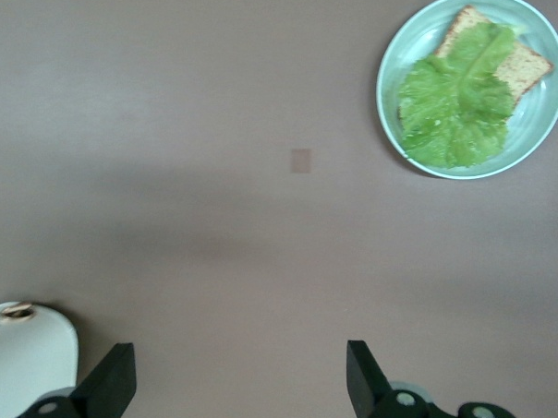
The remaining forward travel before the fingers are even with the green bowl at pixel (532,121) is 24.5 cm.
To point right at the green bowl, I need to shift 30.8 cm right and 14.4 cm up.
